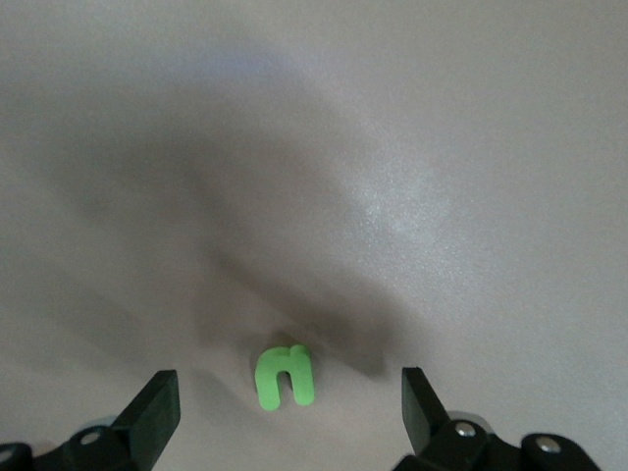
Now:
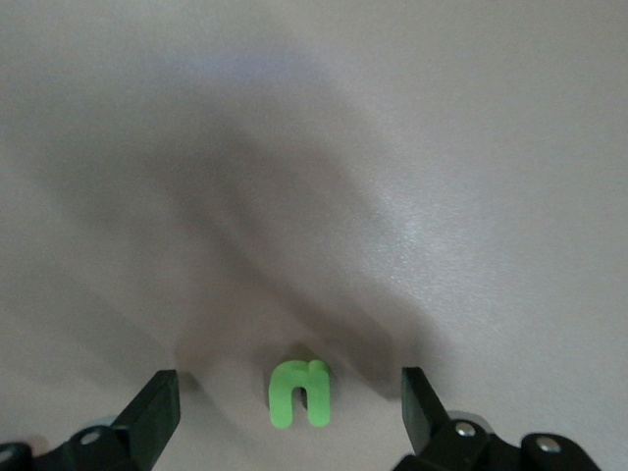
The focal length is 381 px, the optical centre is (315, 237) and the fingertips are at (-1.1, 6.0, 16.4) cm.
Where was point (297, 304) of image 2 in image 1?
[277, 291]
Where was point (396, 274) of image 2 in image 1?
[369, 260]
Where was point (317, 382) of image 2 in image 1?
[299, 365]
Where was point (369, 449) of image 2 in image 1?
[355, 422]
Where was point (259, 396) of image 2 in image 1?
[248, 383]
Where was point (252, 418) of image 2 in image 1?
[242, 401]
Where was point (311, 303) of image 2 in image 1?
[288, 291]
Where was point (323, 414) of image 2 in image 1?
[308, 394]
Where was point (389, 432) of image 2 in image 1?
[372, 403]
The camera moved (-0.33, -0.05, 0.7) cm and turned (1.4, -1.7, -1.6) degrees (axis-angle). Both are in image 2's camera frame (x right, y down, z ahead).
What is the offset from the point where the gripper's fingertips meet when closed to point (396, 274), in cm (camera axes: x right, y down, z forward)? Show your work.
Match in image 1: (369, 260)
Lens distortion: small, but the parallax is too slight for a reliable depth
Depth ≈ 14.5 cm
Right of the camera = (x - centre x) × depth / focal length = (396 - 315) × 14.5 / 381 = 3.1 cm
Down from the camera = (y - centre y) × depth / focal length = (274 - 237) × 14.5 / 381 = 1.4 cm
Offset = (right, down, depth) - fingertips = (3.1, 1.4, 14.5) - (-1.1, 6.0, 16.4) = (4.2, -4.6, -1.9) cm
Between the fingers? no
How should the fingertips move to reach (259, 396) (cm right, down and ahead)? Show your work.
Match in image 1: (248, 383)
Lens distortion: small
With the camera's turn undone = (248, 383) rotated by (-1.4, 1.7, 1.6) degrees = (255, 391)
Parallax in y = 391 - 396 = -5 px, too small to triangulate
Depth ≈ 15.1 cm
Right of the camera = (x - centre x) × depth / focal length = (259 - 315) × 15.1 / 381 = -2.2 cm
Down from the camera = (y - centre y) × depth / focal length = (396 - 237) × 15.1 / 381 = 6.3 cm
Offset = (right, down, depth) - fingertips = (-2.2, 6.3, 15.1) - (-1.1, 6.0, 16.4) = (-1.1, 0.3, -1.3) cm
Between the fingers? yes
